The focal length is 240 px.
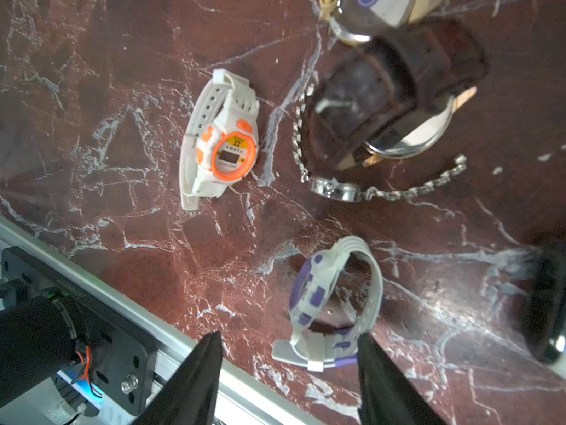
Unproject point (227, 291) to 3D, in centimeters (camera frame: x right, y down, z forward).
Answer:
(-3.7, 4.9, 16.1)

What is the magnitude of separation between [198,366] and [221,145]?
0.09 metres

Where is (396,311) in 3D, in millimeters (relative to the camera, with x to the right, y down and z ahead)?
(59, 48, 123)

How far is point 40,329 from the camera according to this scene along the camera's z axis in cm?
18.3

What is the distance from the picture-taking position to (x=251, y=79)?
0.13 metres

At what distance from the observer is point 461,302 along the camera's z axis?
0.11m

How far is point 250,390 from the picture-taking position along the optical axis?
0.549 ft

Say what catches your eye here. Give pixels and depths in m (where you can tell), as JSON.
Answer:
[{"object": "brown-strapped watch", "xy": [392, 96], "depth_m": 0.053}, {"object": "silver chain watch", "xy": [334, 189]}]

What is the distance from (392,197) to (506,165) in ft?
0.15

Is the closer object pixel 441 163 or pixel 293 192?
pixel 441 163

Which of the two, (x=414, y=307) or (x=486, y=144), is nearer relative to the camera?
(x=486, y=144)

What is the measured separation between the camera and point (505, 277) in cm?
10.4

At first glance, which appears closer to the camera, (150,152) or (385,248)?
(385,248)

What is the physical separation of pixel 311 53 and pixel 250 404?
0.21 meters

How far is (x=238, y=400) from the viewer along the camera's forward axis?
17.3 centimetres

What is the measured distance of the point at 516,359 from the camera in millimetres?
108

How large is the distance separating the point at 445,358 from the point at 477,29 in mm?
138

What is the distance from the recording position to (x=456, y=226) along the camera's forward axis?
107 mm
